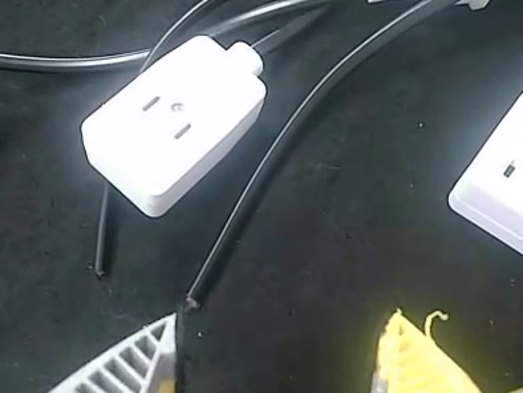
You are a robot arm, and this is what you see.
Q: Please say whether the single outlet is narrow enough for gripper fingers that open to 2 in. Reply YES or NO.
A: YES
Q: Right or left? Which way must the single outlet be moved for it to appear horizontally centred in the photo?
A: right
